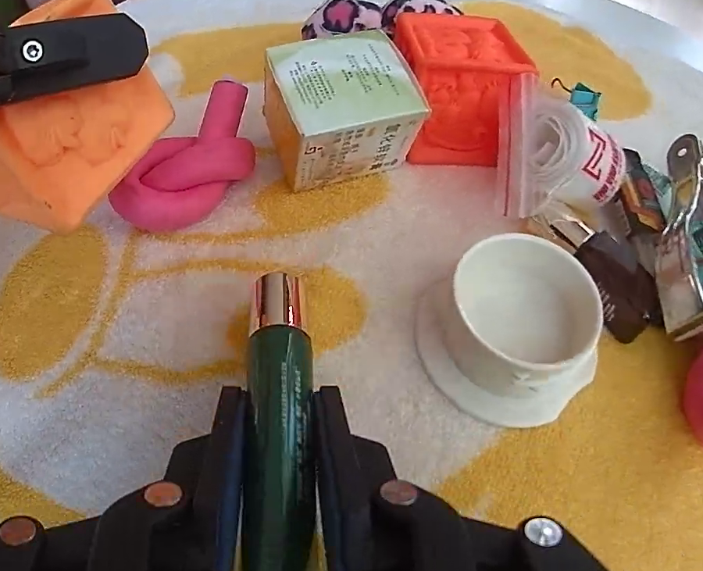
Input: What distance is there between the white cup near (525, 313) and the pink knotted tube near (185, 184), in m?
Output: approximately 0.132 m
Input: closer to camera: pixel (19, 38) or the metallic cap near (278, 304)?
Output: pixel (19, 38)
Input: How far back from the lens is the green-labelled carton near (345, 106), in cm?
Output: approximately 16.0 cm
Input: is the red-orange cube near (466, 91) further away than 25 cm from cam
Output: no
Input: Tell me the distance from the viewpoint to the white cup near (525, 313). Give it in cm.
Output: approximately 15.1 cm
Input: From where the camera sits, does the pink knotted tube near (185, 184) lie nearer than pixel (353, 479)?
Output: no
